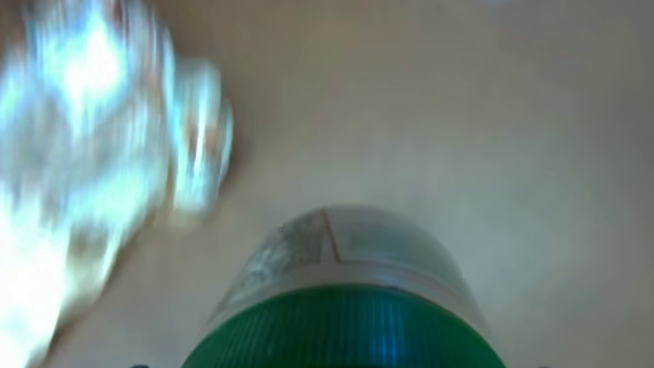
Q: Find the distance between the spot at column 625, row 249 and the camera.
A: It's 10.9in away.
Q: Need depth of the spot at column 404, row 134 from the camera.
A: 11.7in from the camera.
Q: Depth estimate for the spot at column 174, row 249, please.
A: Roughly 11.8in from the viewpoint.
Q: What's the z-distance of the spot at column 479, row 116 from the camera?
A: Its depth is about 11.6in.
Q: Please determine how far apart the spot at column 134, row 307 and the spot at column 304, row 21 are.
A: Approximately 7.5in.
Q: If you measured straight from the spot at column 174, row 249 to the spot at column 479, row 116 with a ruler, what would you get?
A: The distance is about 7.5in.
Q: Could you tell me how far apart the spot at column 625, row 249 and the spot at column 404, row 134 really are?
A: The distance is about 5.5in.
